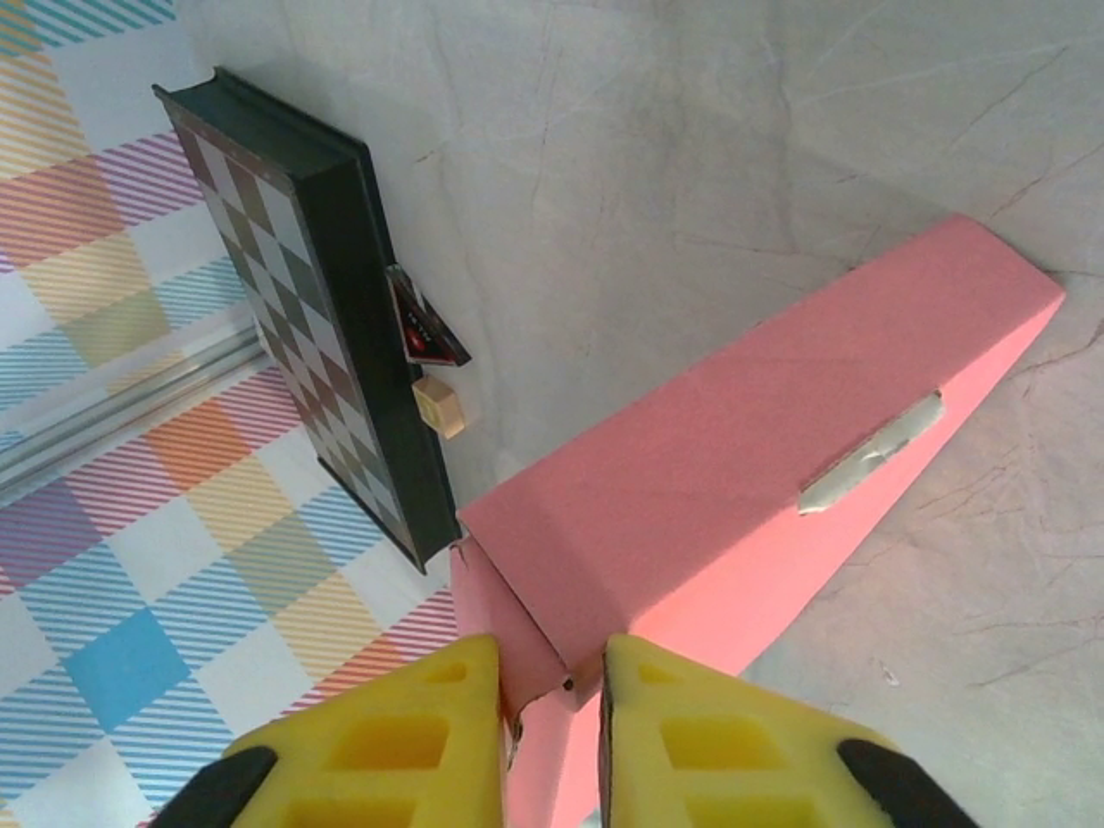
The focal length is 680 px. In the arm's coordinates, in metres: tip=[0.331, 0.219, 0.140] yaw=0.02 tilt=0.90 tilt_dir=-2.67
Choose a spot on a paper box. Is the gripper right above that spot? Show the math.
Paper box: pixel (683, 526)
Spot straight below the gripper: (624, 610)
Offset right in the picture ≈ -0.002 m
Offset up in the picture ≈ 0.003 m
Picture right, in the arm's axes = (cos(yaw), sin(yaw)) = (cos(0.02), sin(0.02)) = (1.000, 0.020)
Picture up, in the arm's axes = (-sin(yaw), cos(yaw)) = (-0.020, 1.000)
Move = offset right · picture right + offset up · picture up = -0.002 · (1.000, 0.020) + 0.003 · (-0.020, 1.000) = (-0.002, 0.003) m
Goal = tip + move = (0.331, 0.219) + (-0.002, 0.003) = (0.329, 0.222) m
Distance to move = √((-0.002)² + 0.003²) = 0.004 m
Lined up (within 0.02 m)? 0.004 < 0.02, so yes
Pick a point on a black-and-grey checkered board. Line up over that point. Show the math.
Black-and-grey checkered board: pixel (254, 216)
Spot straight below the gripper: (624, 610)
Offset right in the picture ≈ -0.356 m
Offset up in the picture ≈ -0.111 m, ignoring height (the point only appears above the landing spot because of the viewpoint)
Picture right, in the arm's axes = (cos(yaw), sin(yaw)) = (cos(0.02), sin(0.02)) = (1.000, 0.020)
Picture up, in the arm's axes = (-sin(yaw), cos(yaw)) = (-0.020, 1.000)
Move = offset right · picture right + offset up · picture up = -0.356 · (1.000, 0.020) + (-0.111) · (-0.020, 1.000) = (-0.354, -0.118) m
Goal = tip + move = (0.331, 0.219) + (-0.354, -0.118) = (-0.023, 0.101) m
Distance to move = √((-0.354)² + (-0.118)²) = 0.373 m
Already lined up (within 0.02 m)? 0.373 ≥ 0.02, so no
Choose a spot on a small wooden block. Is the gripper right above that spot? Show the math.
Small wooden block: pixel (439, 404)
Spot straight below the gripper: (624, 610)
Offset right in the picture ≈ -0.235 m
Offset up in the picture ≈ -0.201 m, ignoring height (the point only appears above the landing spot because of the viewpoint)
Picture right, in the arm's axes = (cos(yaw), sin(yaw)) = (cos(0.02), sin(0.02)) = (1.000, 0.020)
Picture up, in the arm's axes = (-sin(yaw), cos(yaw)) = (-0.020, 1.000)
Move = offset right · picture right + offset up · picture up = -0.235 · (1.000, 0.020) + (-0.201) · (-0.020, 1.000) = (-0.231, -0.206) m
Goal = tip + move = (0.331, 0.219) + (-0.231, -0.206) = (0.100, 0.013) m
Distance to move = √((-0.231)² + (-0.206)²) = 0.310 m
Lined up (within 0.02 m)? 0.310 ≥ 0.02, so no
